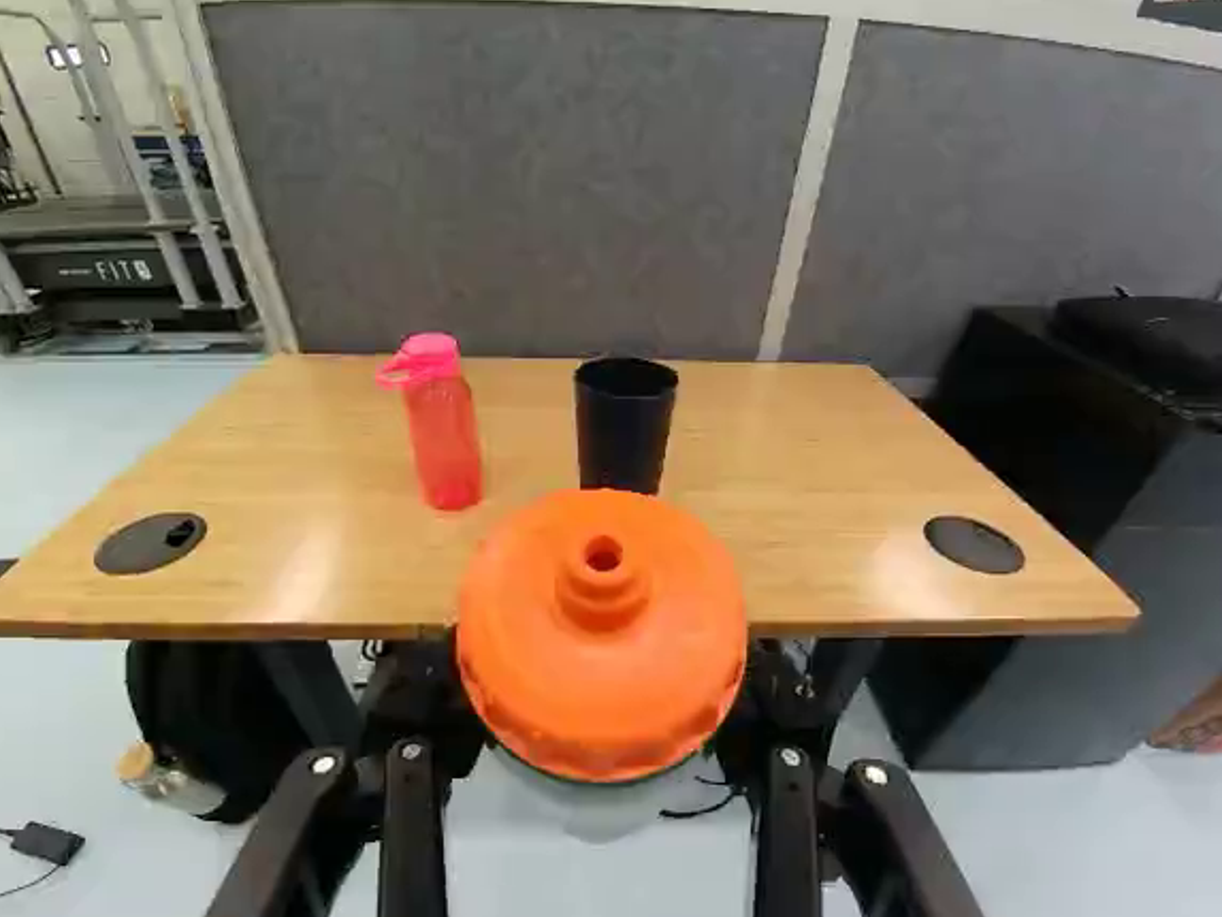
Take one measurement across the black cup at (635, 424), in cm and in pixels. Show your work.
Real span ≈ 8.0 cm
Opposite edges: (576, 418), (669, 428)
Span in the image = √((669 - 576)² + (428 - 418)²) = 94 px
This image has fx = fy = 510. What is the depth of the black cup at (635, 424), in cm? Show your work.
Depth = focal length × real span / span in the image = 510 × 8.0 / 94 = 43.4 cm
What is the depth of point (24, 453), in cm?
195.2
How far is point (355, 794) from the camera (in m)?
0.116
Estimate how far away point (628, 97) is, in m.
0.708
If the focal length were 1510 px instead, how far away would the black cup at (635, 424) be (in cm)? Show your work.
Depth = focal length × real span / span in the image = 1510 × 8.0 / 94 = 128.5 cm
